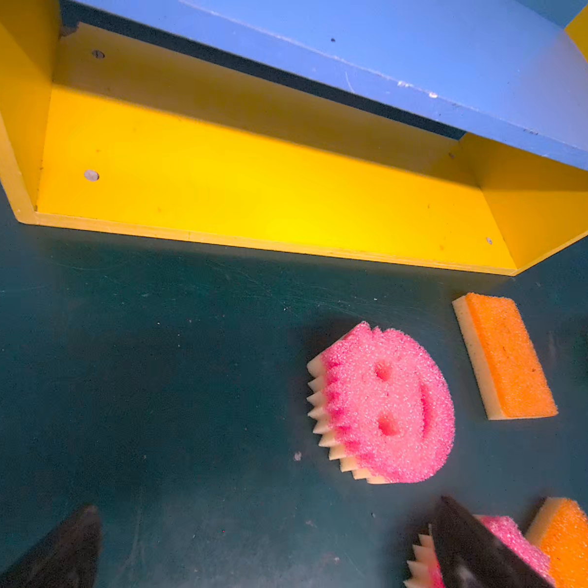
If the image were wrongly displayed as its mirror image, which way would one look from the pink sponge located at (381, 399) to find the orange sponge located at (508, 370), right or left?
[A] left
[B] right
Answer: [A] left
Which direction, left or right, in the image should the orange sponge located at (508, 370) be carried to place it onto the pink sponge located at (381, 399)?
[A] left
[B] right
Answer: [A] left
